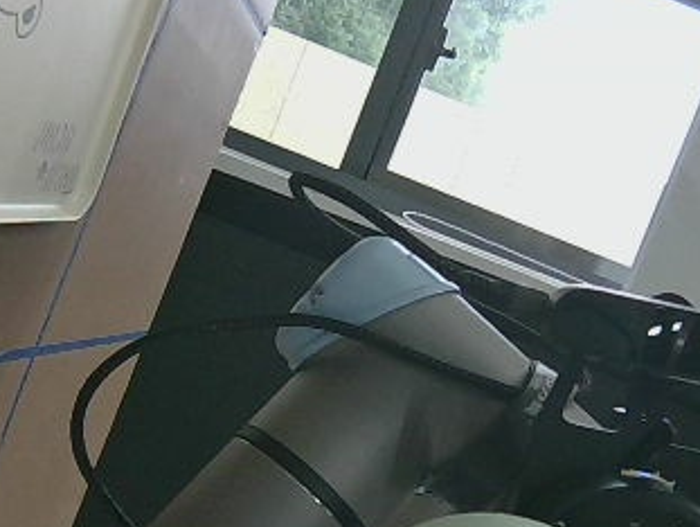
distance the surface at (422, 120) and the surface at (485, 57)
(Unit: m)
0.222m.
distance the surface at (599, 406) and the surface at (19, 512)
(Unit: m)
0.821m.
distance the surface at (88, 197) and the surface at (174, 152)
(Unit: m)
0.256m.
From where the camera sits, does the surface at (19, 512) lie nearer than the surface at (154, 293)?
Yes.
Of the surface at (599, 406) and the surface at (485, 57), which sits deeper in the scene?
The surface at (485, 57).
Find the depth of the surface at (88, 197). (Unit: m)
0.865m.
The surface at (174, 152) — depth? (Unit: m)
1.112m.
